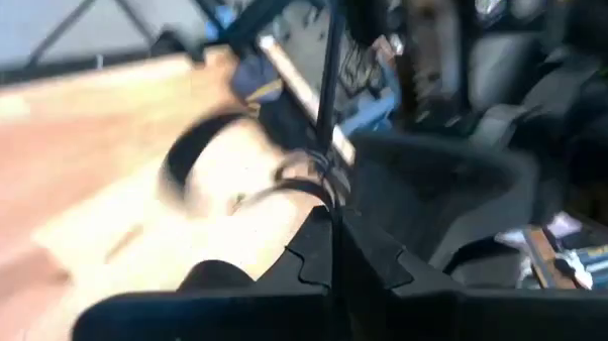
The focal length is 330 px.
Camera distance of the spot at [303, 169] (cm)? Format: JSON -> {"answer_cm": 50.7}
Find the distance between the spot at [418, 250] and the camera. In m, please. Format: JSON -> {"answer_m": 0.099}
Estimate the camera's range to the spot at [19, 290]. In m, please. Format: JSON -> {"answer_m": 0.187}
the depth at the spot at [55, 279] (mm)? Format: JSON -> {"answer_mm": 203}
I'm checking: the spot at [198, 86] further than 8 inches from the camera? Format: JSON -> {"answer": true}
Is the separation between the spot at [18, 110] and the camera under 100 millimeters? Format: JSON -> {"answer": false}
